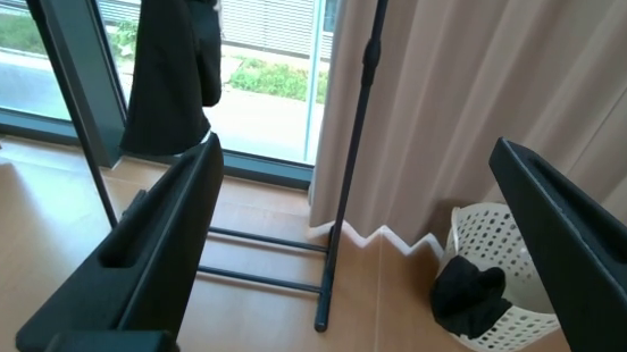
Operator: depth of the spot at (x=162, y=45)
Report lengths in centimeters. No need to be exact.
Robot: roughly 65 centimeters
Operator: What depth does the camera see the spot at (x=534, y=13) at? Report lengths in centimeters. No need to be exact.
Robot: roughly 72 centimeters
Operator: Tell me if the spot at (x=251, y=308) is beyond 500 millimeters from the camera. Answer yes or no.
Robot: yes
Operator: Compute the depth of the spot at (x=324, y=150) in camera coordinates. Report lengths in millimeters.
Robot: roughly 1082 millimeters
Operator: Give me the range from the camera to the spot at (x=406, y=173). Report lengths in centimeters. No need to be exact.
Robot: roughly 119 centimeters
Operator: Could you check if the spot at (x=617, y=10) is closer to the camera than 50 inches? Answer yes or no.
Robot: yes
